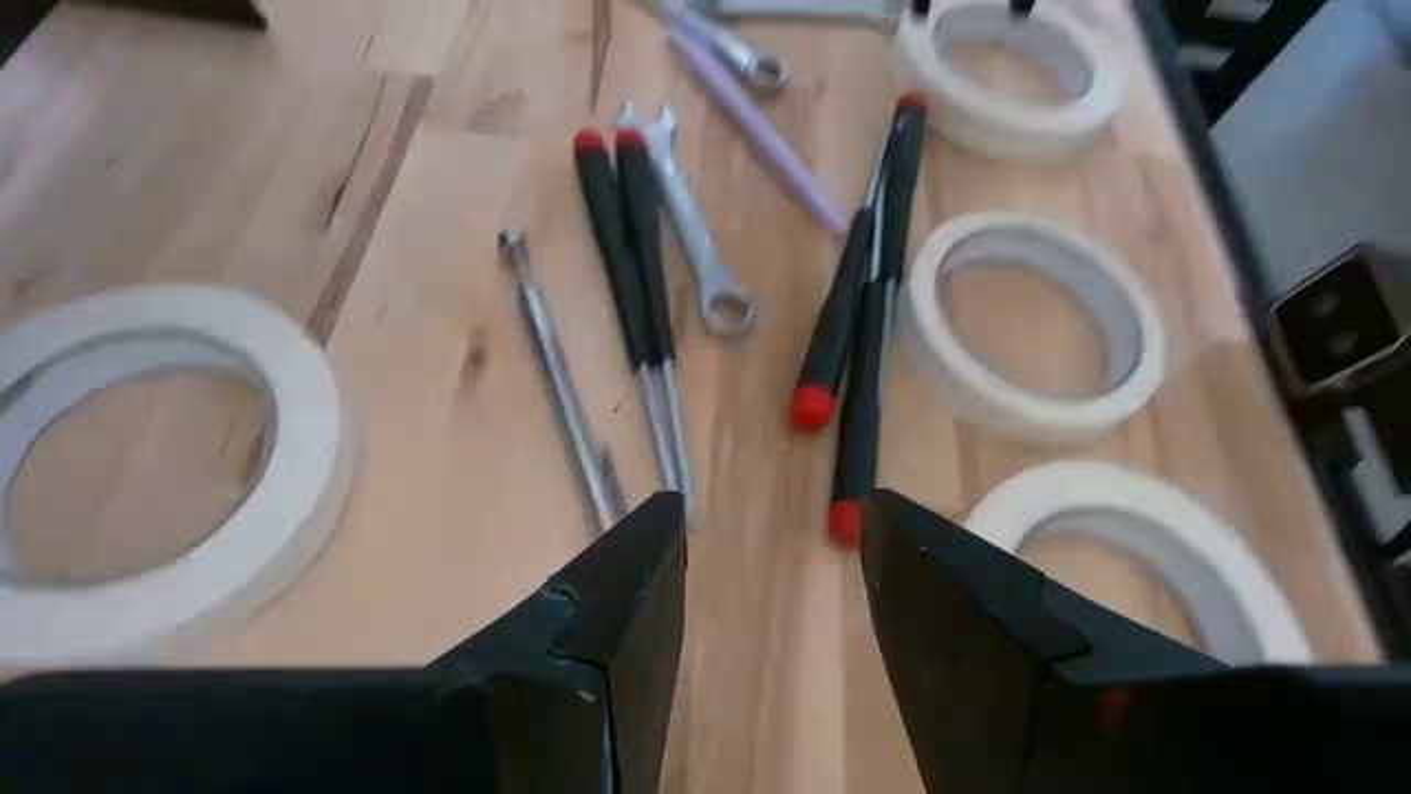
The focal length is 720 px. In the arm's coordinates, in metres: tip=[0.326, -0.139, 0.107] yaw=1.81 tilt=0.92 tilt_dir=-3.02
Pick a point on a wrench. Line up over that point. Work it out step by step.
Wrench: at (728, 301)
Going straight down, the gripper lands at: (686, 679)
Gap right in the image ~ 0.013 m
Gap up in the image ~ 0.136 m
Image right, in the arm's axes = (cos(yaw), sin(yaw)) = (cos(1.81), sin(1.81)) = (-0.237, 0.972)
Image up, in the arm's axes = (-sin(yaw), cos(yaw)) = (-0.972, -0.237)
Move = gap right * image right + gap up * image up = 0.013 * (-0.237, 0.972) + 0.136 * (-0.972, -0.237) = (-0.135, -0.020) m
Goal = tip + move = (0.326, -0.139) + (-0.135, -0.020) = (0.191, -0.159) m
Distance to move = sqrt((-0.135)**2 + (-0.020)**2) = 0.136 m
Lined up before moving (within 0.02 m)? 0.136 >= 0.02, so no
